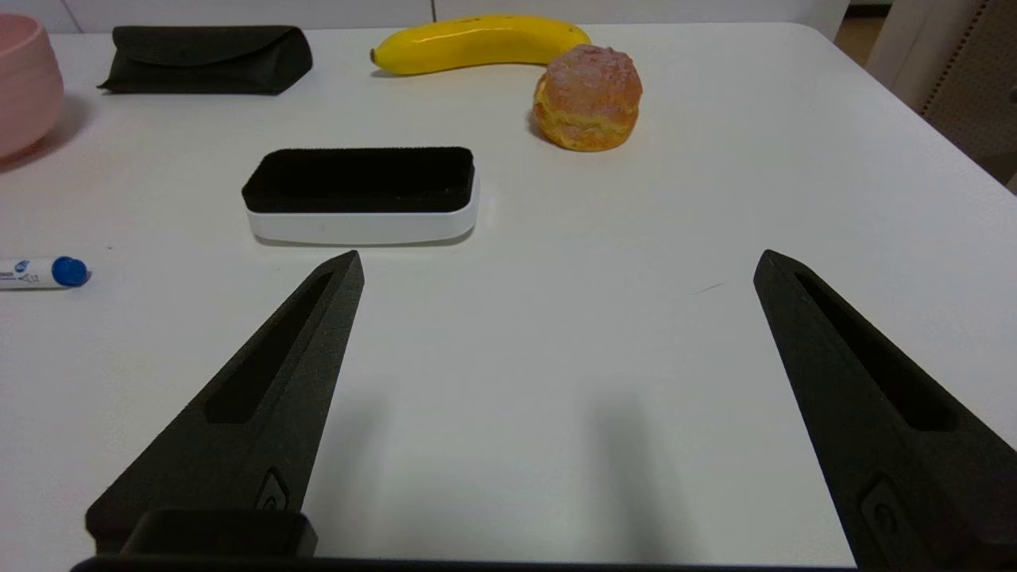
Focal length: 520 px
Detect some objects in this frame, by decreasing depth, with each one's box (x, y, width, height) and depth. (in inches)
- yellow banana: [371, 14, 219, 61], 18.1 in
- blue and white marker: [0, 257, 88, 32], 10.5 in

